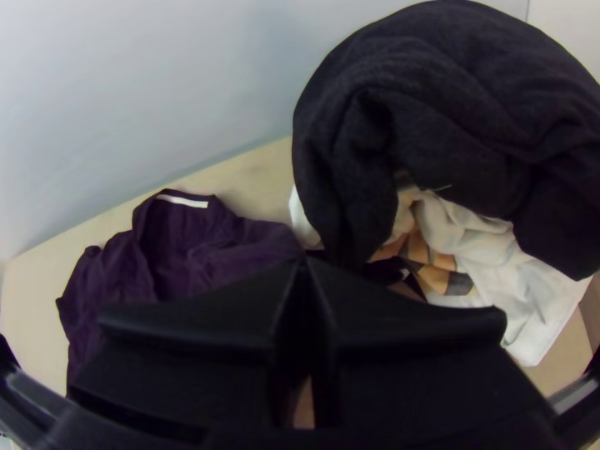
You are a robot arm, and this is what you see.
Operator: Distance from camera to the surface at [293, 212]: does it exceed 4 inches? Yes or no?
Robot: Yes.
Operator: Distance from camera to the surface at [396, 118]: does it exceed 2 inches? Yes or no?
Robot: Yes.
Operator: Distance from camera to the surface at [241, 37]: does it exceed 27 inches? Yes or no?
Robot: No.
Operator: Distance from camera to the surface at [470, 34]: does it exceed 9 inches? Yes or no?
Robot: No.
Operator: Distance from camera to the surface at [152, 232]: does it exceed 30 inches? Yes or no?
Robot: No.
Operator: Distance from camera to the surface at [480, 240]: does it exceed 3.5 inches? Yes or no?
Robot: Yes.
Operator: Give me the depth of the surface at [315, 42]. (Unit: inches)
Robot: 13.2
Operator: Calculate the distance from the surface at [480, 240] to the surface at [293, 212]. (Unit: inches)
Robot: 5.1
